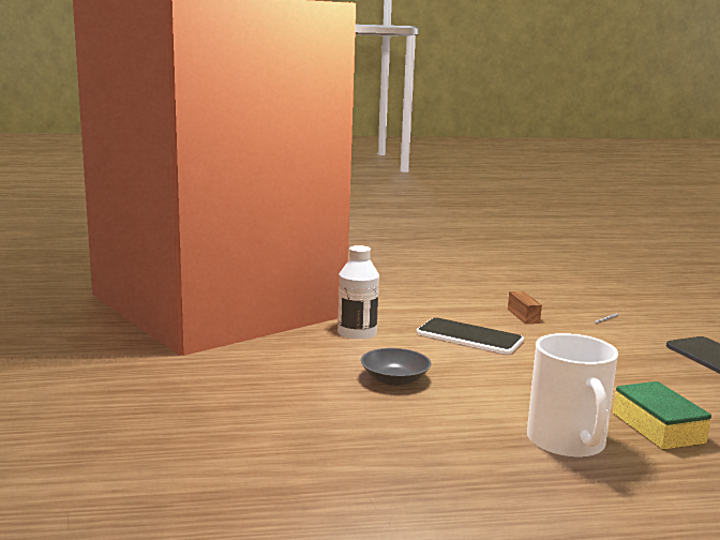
Relative to the camera, the surface at (72, 159) sits at a depth of two thousand six hundred thirty-five millimetres.
From where the picture was taken, the sponge at (661, 415) is about eight hundred fifty-five millimetres away.
The bowl at (395, 365) has a depth from the camera of one thousand thirty-three millimetres.
Looking through the camera, the bottle at (358, 296) is about one thousand one hundred seventeen millimetres away.
The front-to-back separation from the mug at (571, 394) back to the surface at (136, 275) is three hundred twelve millimetres.
By my estimate, the surface at (138, 477) is seven hundred sixty-two millimetres from the camera.
